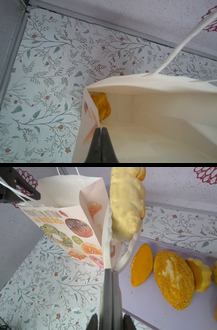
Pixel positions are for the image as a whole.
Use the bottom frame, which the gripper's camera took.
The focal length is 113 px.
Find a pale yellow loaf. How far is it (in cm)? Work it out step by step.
Location: (126, 203)
Opposite edges: (109, 200), (144, 200)
Size in the image = 144 - 109 = 35 px
Actual size ≈ 4.2 cm
Depth = focal length × actual size / size in the image = 113 × 4.2 / 35 = 13.6 cm
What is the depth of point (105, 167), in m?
0.539
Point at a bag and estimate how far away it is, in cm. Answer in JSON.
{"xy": [63, 226], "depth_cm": 28.3}
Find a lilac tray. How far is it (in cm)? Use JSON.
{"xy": [169, 325], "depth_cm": 32.1}
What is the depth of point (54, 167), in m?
0.643
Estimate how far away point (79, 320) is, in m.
0.390
